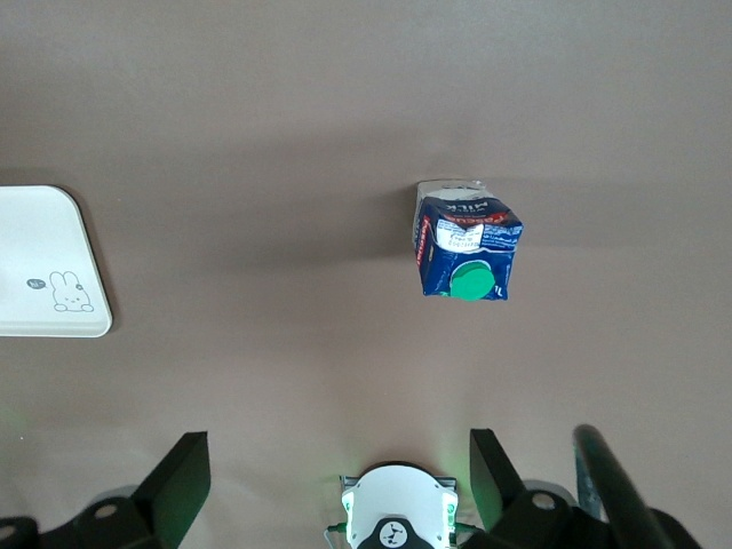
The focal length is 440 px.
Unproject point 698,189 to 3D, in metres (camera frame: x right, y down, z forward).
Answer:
(0.366, -0.097, 0.487)

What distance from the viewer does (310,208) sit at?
0.54 metres

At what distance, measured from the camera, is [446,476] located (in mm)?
703

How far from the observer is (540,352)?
1.945 ft

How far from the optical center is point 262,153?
20.19 inches

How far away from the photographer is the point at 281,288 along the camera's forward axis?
586mm

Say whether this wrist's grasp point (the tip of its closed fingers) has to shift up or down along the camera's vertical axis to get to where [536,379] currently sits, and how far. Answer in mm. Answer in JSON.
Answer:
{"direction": "down", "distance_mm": 83}

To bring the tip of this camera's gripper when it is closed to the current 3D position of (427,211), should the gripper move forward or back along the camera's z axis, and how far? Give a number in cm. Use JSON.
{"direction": "forward", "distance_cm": 21.4}

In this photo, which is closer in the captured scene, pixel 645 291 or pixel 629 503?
pixel 629 503

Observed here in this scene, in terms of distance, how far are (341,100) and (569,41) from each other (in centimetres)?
23.8

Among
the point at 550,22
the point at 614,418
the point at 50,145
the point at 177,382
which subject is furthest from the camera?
the point at 177,382

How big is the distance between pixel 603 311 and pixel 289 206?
415 mm

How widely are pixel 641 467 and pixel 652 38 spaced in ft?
1.92

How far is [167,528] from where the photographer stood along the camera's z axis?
0.12m

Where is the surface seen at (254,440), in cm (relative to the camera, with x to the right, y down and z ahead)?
(-18.3, 26.4, 70.6)

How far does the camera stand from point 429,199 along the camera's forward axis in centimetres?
39.4

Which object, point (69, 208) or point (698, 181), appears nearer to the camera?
point (698, 181)

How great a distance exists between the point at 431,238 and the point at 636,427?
1.660 ft

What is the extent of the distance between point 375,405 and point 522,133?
41.9 cm

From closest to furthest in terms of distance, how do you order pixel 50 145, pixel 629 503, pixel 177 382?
pixel 629 503, pixel 50 145, pixel 177 382

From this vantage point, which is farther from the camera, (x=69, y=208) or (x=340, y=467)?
(x=340, y=467)

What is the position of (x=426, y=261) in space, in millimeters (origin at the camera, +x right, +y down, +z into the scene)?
(47, -12, 363)

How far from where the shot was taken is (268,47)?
46.5cm

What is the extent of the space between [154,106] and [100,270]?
0.24 metres

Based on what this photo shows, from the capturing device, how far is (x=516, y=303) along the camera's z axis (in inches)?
22.27

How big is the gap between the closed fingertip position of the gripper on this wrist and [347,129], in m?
0.40

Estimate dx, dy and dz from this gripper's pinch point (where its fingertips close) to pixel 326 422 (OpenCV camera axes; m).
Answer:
(-0.054, 0.164, 0.513)
